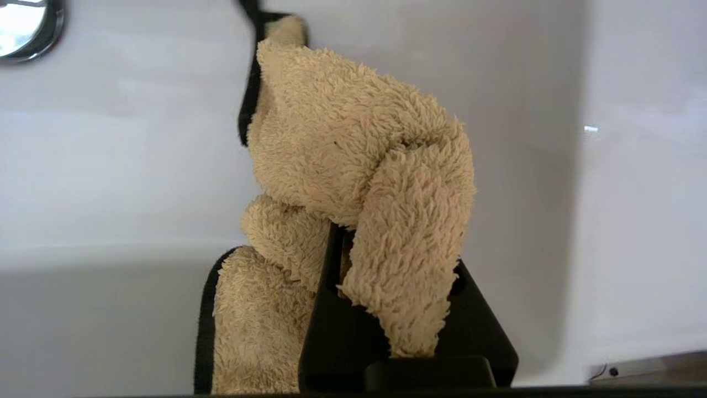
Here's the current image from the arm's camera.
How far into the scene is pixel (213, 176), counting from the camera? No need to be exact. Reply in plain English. The camera depth at pixel (213, 176) is 23cm.
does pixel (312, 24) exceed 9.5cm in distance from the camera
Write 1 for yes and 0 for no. 1
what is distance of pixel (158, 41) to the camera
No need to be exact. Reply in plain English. The camera sees pixel (158, 41) at a depth of 23cm.
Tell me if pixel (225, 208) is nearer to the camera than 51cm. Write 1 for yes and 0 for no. 1
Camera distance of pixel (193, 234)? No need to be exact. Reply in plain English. Pixel (193, 234) sits 23cm from the camera.
